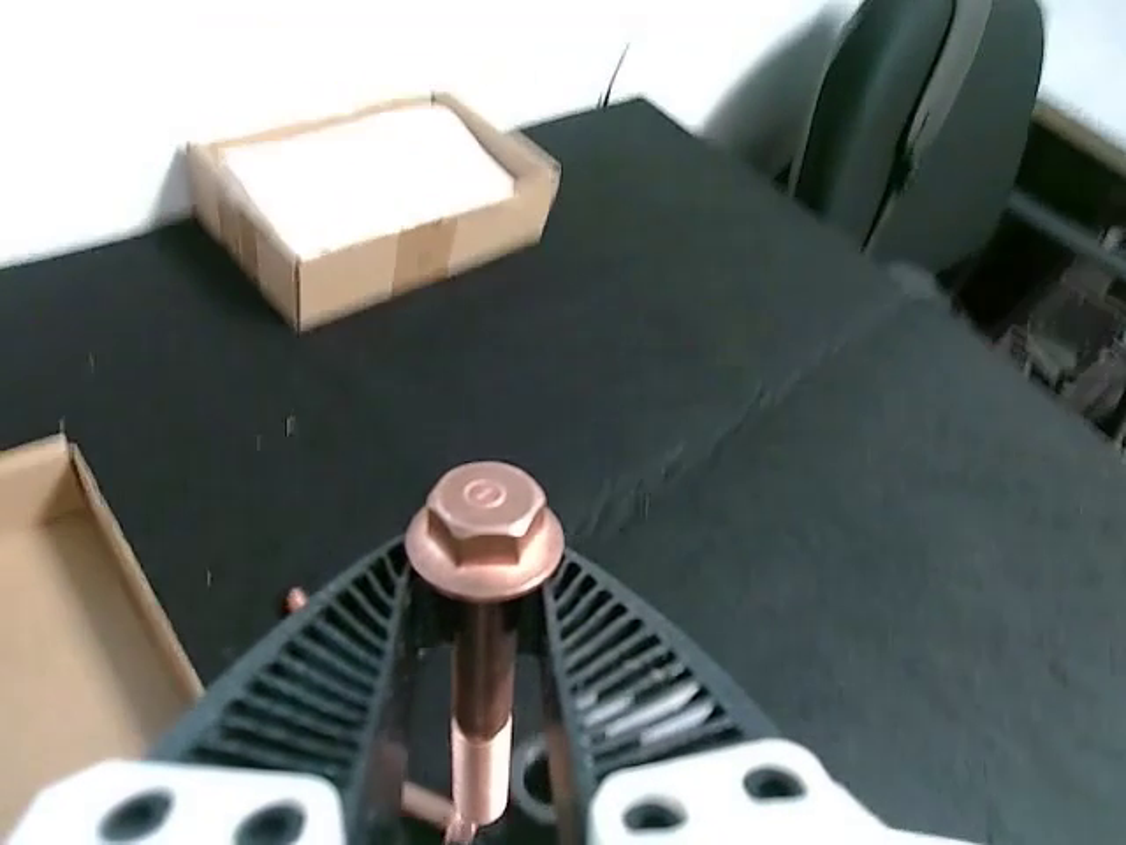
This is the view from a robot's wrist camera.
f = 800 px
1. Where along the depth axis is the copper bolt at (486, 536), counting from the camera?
10.7 cm.
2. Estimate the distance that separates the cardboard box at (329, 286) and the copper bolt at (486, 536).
36.7 cm.
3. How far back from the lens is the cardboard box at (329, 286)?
44.5 cm.
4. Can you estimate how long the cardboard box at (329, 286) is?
21.5 cm.
